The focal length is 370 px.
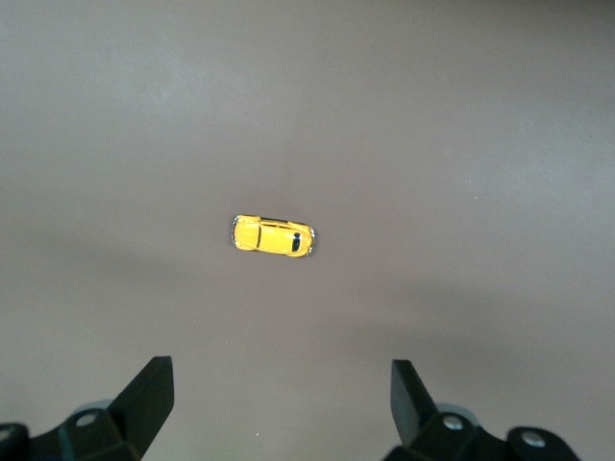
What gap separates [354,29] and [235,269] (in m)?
0.36

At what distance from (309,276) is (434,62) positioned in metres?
0.33

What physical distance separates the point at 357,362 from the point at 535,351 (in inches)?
10.15

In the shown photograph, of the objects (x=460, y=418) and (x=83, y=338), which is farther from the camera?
(x=83, y=338)

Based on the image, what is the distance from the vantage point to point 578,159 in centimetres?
49.0

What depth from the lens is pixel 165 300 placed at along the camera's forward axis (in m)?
0.55

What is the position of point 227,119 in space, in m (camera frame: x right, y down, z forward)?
(-0.112, -0.153, 0.503)

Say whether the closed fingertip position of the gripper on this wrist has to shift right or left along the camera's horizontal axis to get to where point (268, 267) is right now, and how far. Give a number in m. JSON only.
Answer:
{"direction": "left", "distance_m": 0.048}

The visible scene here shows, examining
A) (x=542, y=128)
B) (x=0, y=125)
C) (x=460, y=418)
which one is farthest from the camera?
(x=0, y=125)

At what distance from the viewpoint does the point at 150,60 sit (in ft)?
1.62

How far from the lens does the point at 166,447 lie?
588 millimetres

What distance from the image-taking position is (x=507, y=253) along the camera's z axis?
1.688 ft

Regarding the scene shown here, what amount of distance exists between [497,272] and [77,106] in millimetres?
628

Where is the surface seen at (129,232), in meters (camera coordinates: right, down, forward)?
(-0.261, 0.001, 0.534)

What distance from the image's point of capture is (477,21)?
47.0cm

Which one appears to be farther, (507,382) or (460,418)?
(507,382)

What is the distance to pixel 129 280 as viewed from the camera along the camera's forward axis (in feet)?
1.79

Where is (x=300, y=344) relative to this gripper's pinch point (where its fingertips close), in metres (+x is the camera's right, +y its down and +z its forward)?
(-0.003, 0.107, 0.386)

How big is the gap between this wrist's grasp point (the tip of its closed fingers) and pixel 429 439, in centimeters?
7.8

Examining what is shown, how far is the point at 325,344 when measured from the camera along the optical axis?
0.55 m

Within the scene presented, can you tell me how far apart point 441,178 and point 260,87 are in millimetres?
272

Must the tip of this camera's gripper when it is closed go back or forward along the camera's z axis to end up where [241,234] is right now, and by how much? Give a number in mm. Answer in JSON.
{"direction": "forward", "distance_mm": 338}

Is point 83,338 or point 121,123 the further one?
point 83,338

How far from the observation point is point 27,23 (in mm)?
495

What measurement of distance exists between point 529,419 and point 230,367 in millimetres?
456

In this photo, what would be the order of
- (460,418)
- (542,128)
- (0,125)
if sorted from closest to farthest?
(460,418)
(542,128)
(0,125)

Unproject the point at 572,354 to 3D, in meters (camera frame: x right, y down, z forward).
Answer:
(0.380, 0.178, 0.533)
